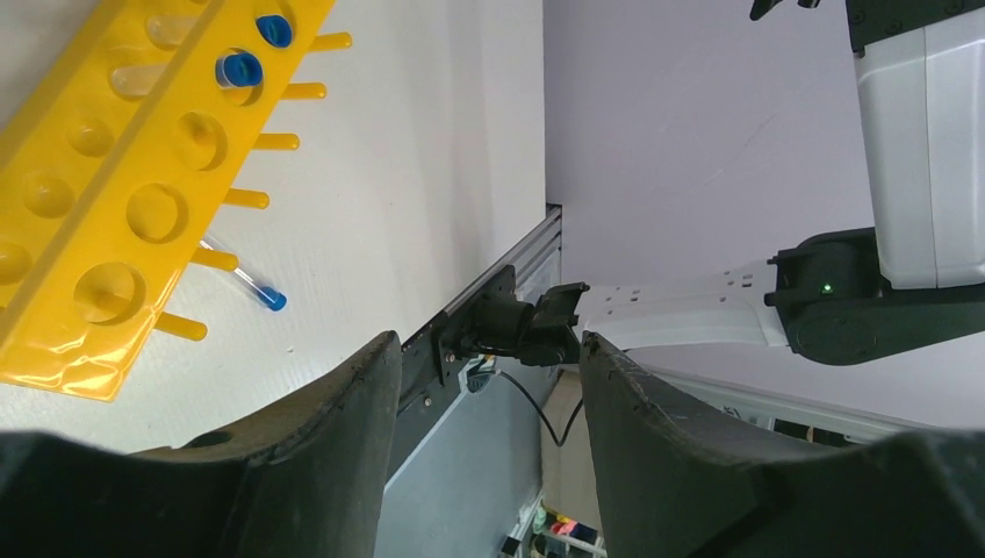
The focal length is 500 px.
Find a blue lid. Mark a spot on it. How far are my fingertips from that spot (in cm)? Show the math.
Where the fingertips would meet: at (489, 340), depth ≈ 14.9 cm
Blue lid: at (241, 64), depth ≈ 20.2 cm
Forward = object depth - fingertip depth = 20.2 - 14.9 = 5.3 cm
Right of the fingertips ≈ -10.2 cm
Down from the fingertips ≈ -10.6 cm
Distance = √(forward² + right² + down²) = √(5.3² + (-10.2)² + (-10.6)²) = 15.6 cm
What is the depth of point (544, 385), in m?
0.916
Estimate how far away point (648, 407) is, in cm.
8.7
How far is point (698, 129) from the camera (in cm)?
70.5
